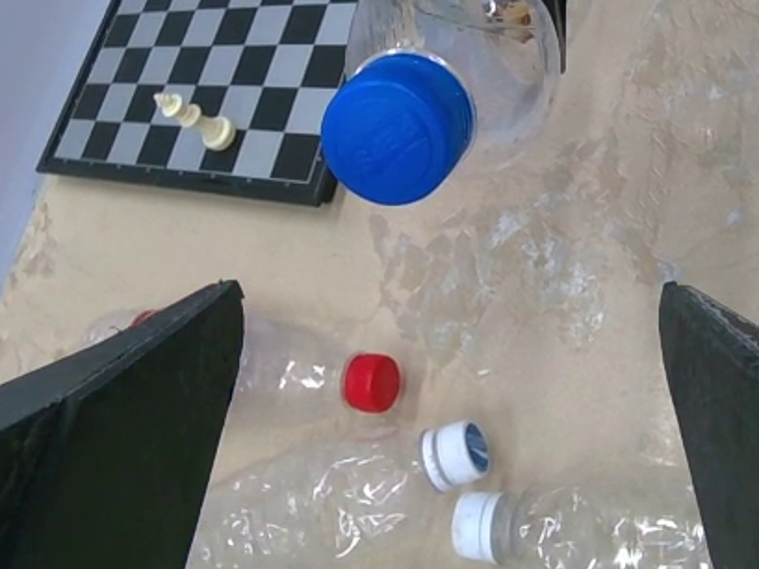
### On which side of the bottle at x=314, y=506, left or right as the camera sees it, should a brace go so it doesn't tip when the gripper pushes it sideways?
left

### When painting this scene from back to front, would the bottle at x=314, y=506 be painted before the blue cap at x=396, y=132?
yes

